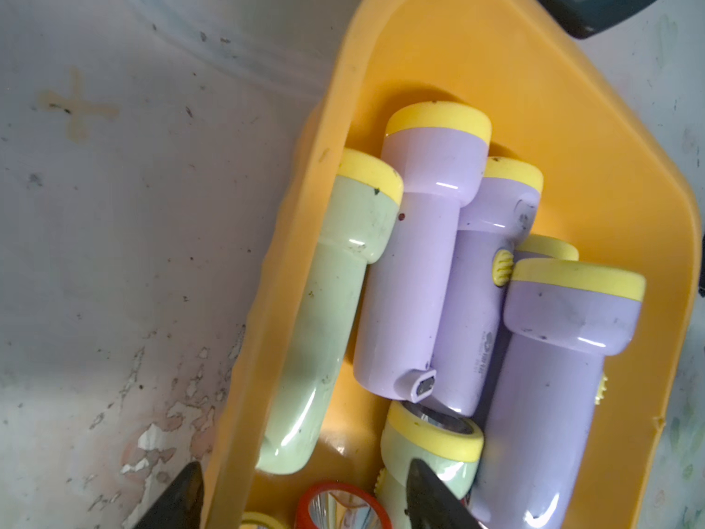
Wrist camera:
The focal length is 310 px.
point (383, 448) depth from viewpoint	6.2 in
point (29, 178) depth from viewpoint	3.9 in
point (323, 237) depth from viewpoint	4.8 in
